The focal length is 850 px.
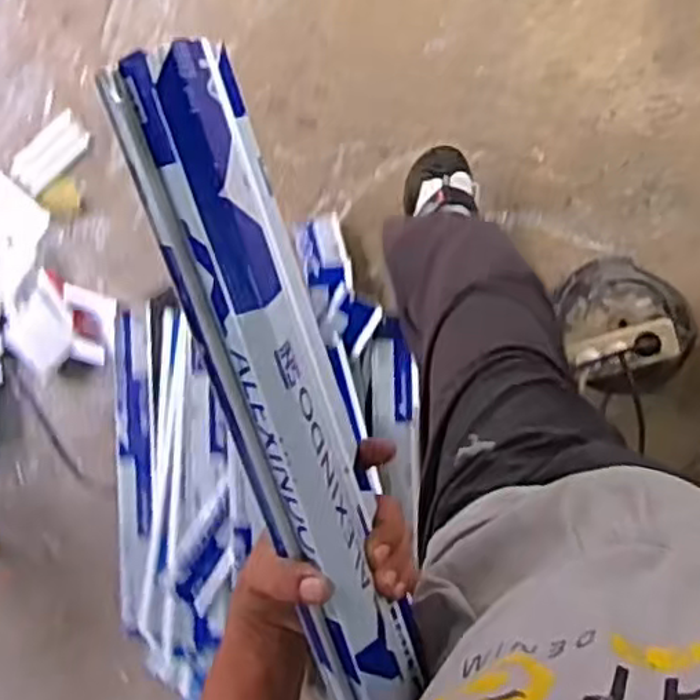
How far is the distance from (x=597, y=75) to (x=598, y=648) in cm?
121.1

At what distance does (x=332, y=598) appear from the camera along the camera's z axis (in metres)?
0.489

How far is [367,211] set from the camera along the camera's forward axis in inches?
55.15

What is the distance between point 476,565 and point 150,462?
3.222 ft

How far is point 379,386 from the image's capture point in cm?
138.6

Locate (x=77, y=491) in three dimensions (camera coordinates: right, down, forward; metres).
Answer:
(-0.476, 0.247, 1.482)

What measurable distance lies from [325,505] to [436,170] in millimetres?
955

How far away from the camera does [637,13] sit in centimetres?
140.5

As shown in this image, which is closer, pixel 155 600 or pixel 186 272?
pixel 186 272

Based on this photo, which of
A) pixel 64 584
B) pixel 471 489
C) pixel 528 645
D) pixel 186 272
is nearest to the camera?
pixel 528 645

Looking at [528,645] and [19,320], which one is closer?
[528,645]

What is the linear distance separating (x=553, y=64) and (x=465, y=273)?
2.504 feet

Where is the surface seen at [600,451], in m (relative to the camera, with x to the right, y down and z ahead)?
(0.192, 0.078, 0.649)

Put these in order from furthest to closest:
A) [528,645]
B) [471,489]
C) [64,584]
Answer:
[64,584], [471,489], [528,645]

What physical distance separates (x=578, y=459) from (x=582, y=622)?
0.259 m

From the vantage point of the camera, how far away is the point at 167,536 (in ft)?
4.621

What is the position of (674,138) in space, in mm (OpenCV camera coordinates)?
(511, -333, 1340)

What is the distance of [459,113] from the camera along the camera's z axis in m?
1.398

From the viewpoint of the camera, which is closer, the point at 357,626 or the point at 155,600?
the point at 357,626

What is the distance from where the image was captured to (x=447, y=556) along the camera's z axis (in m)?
0.595

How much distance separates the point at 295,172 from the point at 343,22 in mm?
263

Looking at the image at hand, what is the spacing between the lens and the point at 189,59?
1.355 feet

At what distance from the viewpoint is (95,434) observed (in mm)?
1479
